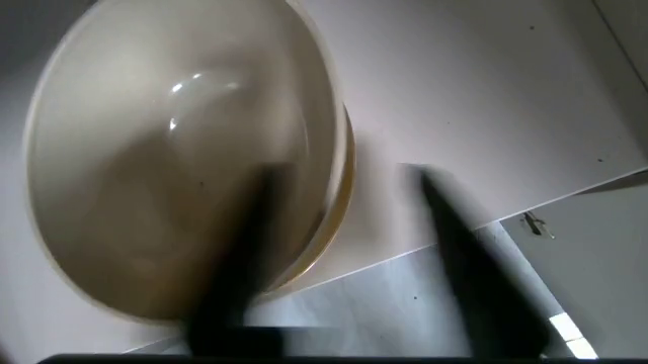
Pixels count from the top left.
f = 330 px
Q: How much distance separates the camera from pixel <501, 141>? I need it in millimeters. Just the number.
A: 175
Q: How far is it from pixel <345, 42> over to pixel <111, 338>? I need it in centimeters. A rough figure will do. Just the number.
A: 24
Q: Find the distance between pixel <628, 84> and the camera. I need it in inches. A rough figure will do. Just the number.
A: 6
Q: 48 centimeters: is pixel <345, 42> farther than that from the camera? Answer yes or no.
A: No.
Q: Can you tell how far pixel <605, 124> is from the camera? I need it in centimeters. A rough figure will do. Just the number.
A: 17
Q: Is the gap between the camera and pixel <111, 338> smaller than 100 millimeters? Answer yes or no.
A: No.
